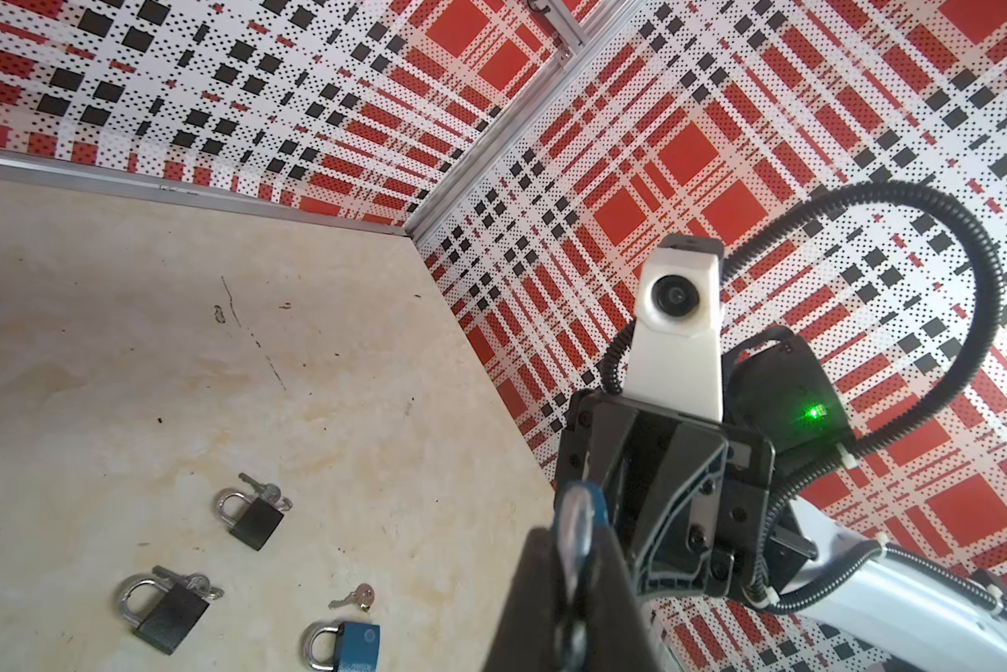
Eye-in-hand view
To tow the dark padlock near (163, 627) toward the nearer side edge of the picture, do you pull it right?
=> no
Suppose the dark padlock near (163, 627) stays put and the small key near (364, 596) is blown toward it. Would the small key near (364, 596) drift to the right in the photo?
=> no
